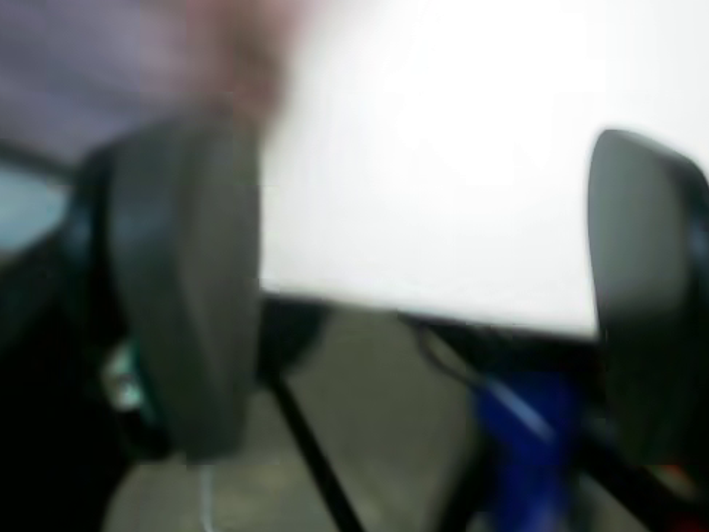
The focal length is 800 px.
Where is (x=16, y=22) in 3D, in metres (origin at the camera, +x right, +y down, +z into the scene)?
(-0.055, -0.040, 0.134)

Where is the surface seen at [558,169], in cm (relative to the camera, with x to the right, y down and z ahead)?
(4.7, -2.2, 18.0)

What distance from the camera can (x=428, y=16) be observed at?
0.514 feet

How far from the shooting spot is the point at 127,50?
0.464 feet

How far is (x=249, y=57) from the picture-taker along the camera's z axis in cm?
14.8

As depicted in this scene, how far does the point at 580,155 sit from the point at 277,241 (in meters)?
0.073

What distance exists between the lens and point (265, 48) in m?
0.149

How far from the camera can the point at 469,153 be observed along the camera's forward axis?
17.1 cm

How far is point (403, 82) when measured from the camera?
0.524 ft

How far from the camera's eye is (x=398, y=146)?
0.165 meters

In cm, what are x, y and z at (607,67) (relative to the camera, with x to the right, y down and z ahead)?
(5.7, -4.5, 17.4)

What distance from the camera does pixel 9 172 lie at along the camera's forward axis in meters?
0.142

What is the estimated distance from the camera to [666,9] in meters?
0.173
